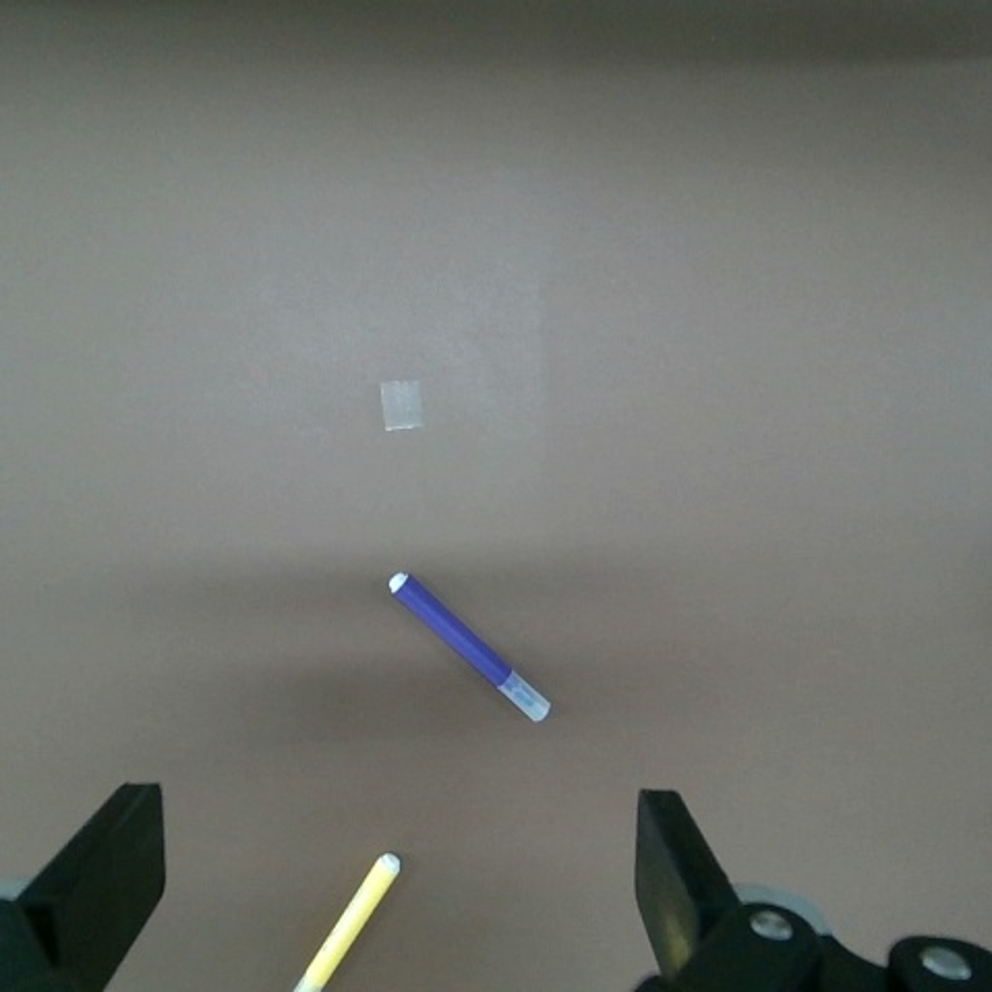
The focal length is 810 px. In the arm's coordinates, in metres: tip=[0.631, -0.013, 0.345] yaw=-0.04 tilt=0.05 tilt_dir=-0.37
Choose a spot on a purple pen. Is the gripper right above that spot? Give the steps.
Purple pen: pixel (402, 587)
Going straight down, the gripper lands at: (414, 545)
Offset right in the image ~ -0.008 m
Offset up in the image ~ -0.026 m
Image right, in the arm's axes = (cos(yaw), sin(yaw)) = (cos(-0.04), sin(-0.04)) = (0.999, -0.040)
Image up, in the arm's axes = (-sin(yaw), cos(yaw)) = (0.040, 0.999)
Move = offset right * image right + offset up * image up = -0.008 * (0.999, -0.040) + (-0.026) * (0.040, 0.999) = (-0.009, -0.026) m
New position = tip + move = (0.631, -0.013) + (-0.009, -0.026) = (0.622, -0.039) m
Length of the move = sqrt((-0.009)**2 + (-0.026)**2) = 0.028 m
Lined up (within 0.02 m)? 0.028 >= 0.02, so no
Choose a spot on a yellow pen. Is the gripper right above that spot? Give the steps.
Yellow pen: pixel (386, 868)
Going straight down, the gripper lands at: (414, 545)
Offset right in the image ~ -0.022 m
Offset up in the image ~ -0.213 m
Image right, in the arm's axes = (cos(yaw), sin(yaw)) = (cos(-0.04), sin(-0.04)) = (0.999, -0.040)
Image up, in the arm's axes = (-sin(yaw), cos(yaw)) = (0.040, 0.999)
Move = offset right * image right + offset up * image up = -0.022 * (0.999, -0.040) + (-0.213) * (0.040, 0.999) = (-0.030, -0.212) m
New position = tip + move = (0.631, -0.013) + (-0.030, -0.212) = (0.601, -0.225) m
Length of the move = sqrt((-0.030)**2 + (-0.212)**2) = 0.214 m
Lined up (within 0.02 m)? 0.214 >= 0.02, so no
